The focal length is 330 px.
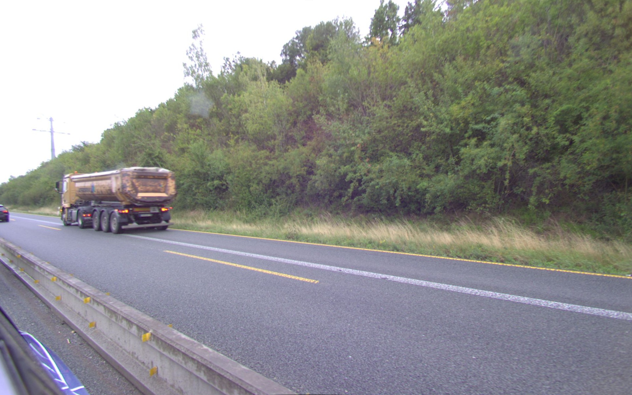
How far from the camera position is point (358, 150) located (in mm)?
13870

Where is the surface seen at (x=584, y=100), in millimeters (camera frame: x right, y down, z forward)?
(7931, -2693, 9519)

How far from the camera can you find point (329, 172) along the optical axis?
610 inches

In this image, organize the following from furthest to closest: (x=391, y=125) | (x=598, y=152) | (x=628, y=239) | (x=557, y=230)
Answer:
(x=391, y=125), (x=557, y=230), (x=598, y=152), (x=628, y=239)

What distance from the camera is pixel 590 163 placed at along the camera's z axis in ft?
28.7

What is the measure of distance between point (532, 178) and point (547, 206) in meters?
0.96

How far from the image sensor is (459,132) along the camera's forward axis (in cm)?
1161

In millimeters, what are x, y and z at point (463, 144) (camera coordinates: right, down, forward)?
(5696, -1878, 12284)

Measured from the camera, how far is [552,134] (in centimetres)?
1009

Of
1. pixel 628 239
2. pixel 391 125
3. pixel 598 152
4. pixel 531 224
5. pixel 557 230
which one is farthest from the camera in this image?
pixel 391 125

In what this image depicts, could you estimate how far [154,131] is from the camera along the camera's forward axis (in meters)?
41.6

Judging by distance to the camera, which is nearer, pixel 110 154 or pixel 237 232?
pixel 237 232

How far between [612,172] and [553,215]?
1.99 m

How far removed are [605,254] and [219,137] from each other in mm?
27145

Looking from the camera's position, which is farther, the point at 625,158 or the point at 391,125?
the point at 391,125

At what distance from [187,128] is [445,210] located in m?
28.7

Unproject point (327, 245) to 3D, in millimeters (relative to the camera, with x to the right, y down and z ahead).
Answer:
(536, 1548, 10784)

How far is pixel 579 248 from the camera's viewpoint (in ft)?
24.6

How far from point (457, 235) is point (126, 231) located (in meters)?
13.1

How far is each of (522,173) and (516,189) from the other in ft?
1.90

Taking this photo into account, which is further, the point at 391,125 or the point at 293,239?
the point at 391,125

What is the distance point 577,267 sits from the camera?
668 cm

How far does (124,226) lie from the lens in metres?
14.3
